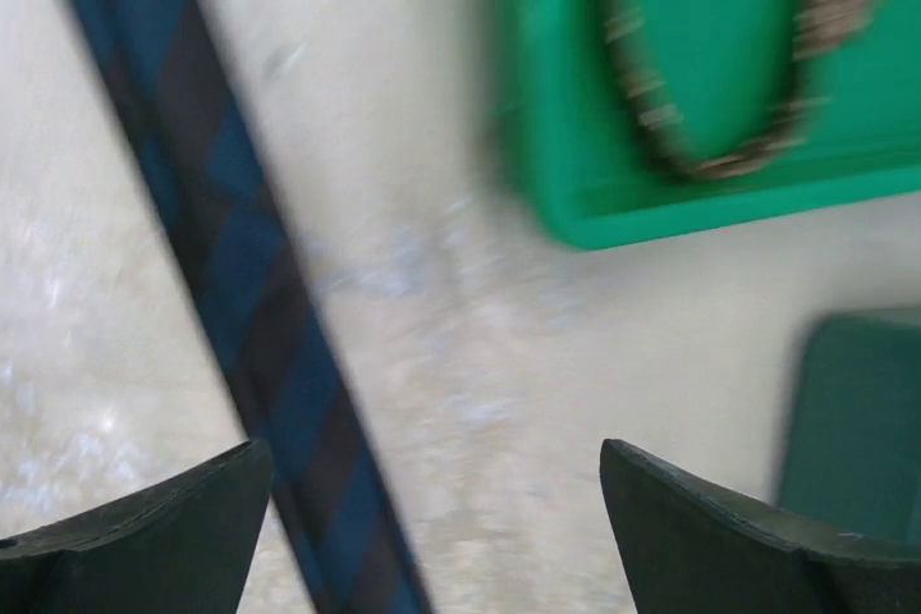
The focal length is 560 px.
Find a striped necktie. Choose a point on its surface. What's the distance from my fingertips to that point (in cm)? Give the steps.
Where the fingertips would meet: pixel (434, 451), depth ~ 14.6 cm
Striped necktie: pixel (149, 41), depth ~ 18.4 cm
Forward = object depth - fingertip depth = 18.4 - 14.6 = 3.8 cm
Right of the fingertips ~ -9.6 cm
Down from the fingertips ~ -12.7 cm
Total distance = sqrt(forward**2 + right**2 + down**2) = sqrt(3.8**2 + (-9.6)**2 + (-12.7)**2) = 16.4 cm
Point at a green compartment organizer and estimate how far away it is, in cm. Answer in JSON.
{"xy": [890, 131], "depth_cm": 29.3}
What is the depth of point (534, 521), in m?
0.285
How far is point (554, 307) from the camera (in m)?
0.262
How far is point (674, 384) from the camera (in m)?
0.293
